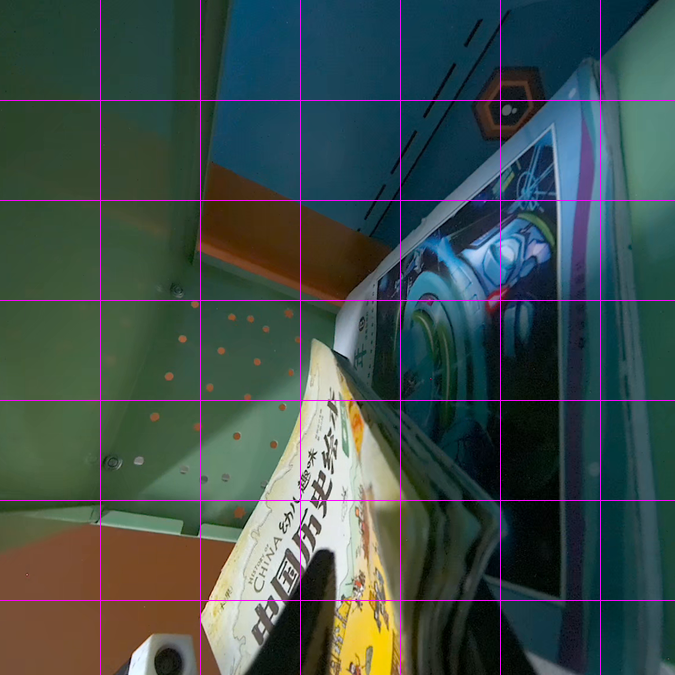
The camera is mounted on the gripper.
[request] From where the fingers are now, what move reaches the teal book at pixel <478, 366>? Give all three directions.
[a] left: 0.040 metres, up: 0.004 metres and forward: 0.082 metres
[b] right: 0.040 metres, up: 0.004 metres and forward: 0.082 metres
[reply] b
